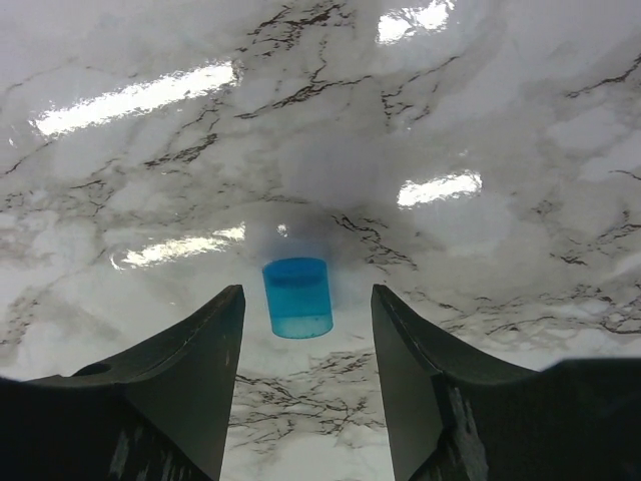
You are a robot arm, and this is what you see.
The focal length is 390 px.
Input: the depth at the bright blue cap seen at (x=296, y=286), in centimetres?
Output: Around 15.4 cm.
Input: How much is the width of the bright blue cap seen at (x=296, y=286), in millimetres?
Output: Around 25 mm.
